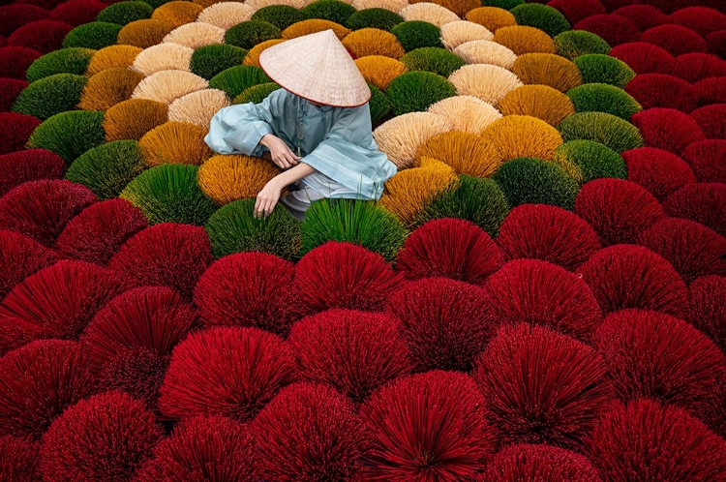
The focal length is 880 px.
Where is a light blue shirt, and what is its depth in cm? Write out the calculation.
Position in the image: (318, 141)
Endpoints: (214, 114), (394, 166)
Span in pixels = √((394 − 214)² + (166 − 114)²) = 187 px
Real span ≈ 71.3 cm
Depth = focal length × real span ÷ span in pixels = 880 × 71.3 ÷ 187 = 335.5 cm
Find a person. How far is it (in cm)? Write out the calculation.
Position in the image: (307, 127)
Endpoints: (287, 42), (324, 196)
Span in pixels = √((324 − 287)² + (196 − 42)²) = 158 px
Real span ≈ 59.3 cm
Depth = focal length × real span ÷ span in pixels = 880 × 59.3 ÷ 158 = 330.3 cm
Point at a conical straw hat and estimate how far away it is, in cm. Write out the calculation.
Position in the image: (317, 70)
Endpoints: (264, 49), (370, 92)
Span in pixels = √((370 − 264)² + (92 − 49)²) = 114 px
Real span ≈ 40.5 cm
Depth = focal length × real span ÷ span in pixels = 880 × 40.5 ÷ 114 = 312.6 cm
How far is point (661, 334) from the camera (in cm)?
276.9
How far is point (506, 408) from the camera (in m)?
2.55
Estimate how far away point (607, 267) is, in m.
3.03
